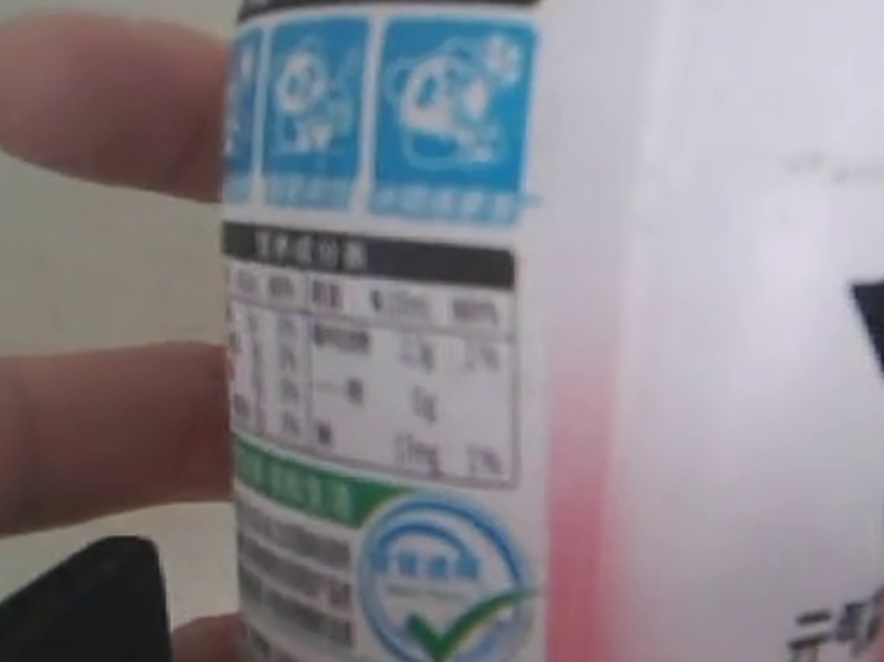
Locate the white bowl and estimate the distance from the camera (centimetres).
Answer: I can't find the white bowl in this picture.
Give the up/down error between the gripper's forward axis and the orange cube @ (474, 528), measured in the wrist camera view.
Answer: I don't see the orange cube anywhere in the frame.
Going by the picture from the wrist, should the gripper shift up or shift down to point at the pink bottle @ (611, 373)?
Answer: Up
